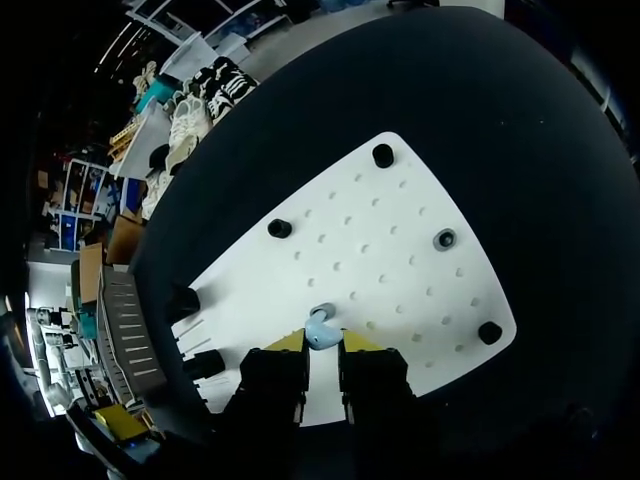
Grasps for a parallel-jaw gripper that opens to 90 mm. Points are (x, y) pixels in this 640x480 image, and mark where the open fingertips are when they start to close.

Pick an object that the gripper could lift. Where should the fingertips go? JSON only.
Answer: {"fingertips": [[200, 343], [220, 385]]}

